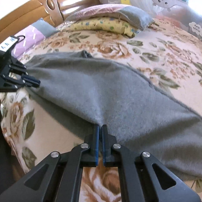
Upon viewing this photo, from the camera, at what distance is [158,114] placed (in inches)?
6.16

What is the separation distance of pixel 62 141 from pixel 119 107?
13.3 cm

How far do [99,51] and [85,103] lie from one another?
0.852ft

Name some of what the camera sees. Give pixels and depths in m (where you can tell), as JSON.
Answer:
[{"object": "pants", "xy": [115, 96], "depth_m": 0.185}, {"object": "wooden headboard", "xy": [14, 20]}]

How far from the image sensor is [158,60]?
0.28 m

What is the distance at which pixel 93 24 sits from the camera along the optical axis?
0.43 metres

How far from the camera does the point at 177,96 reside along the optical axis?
19.8cm

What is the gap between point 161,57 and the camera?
0.29 meters

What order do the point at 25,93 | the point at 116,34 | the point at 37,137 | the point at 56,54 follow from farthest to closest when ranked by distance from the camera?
the point at 116,34, the point at 56,54, the point at 25,93, the point at 37,137

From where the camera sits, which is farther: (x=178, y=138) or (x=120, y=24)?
(x=120, y=24)

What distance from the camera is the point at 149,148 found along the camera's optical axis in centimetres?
13.1

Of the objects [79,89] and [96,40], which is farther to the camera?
[96,40]

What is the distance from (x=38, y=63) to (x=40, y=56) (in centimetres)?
4.7

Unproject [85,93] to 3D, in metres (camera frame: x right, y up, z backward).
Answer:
(-0.032, 0.017, -0.199)

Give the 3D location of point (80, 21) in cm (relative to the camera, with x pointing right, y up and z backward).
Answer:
(-13.9, 54.9, -48.1)

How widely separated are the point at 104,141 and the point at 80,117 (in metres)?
0.12

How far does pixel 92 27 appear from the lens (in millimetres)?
458

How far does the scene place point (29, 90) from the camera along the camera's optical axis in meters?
0.27
